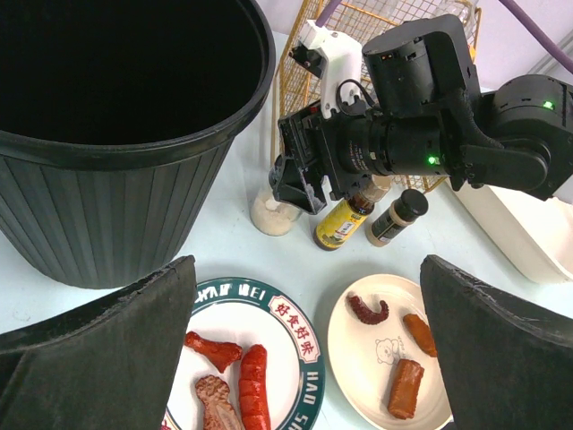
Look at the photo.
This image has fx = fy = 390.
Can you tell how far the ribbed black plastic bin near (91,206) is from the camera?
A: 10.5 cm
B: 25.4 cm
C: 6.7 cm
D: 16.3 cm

B: 25.4 cm

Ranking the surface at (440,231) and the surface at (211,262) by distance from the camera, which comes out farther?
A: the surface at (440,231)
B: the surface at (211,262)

A: the surface at (440,231)

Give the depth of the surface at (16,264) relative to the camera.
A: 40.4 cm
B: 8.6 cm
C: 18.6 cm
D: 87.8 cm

A: 40.4 cm

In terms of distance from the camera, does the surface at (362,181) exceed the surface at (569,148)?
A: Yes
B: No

A: Yes

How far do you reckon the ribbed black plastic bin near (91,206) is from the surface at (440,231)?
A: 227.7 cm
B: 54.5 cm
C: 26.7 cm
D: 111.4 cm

B: 54.5 cm

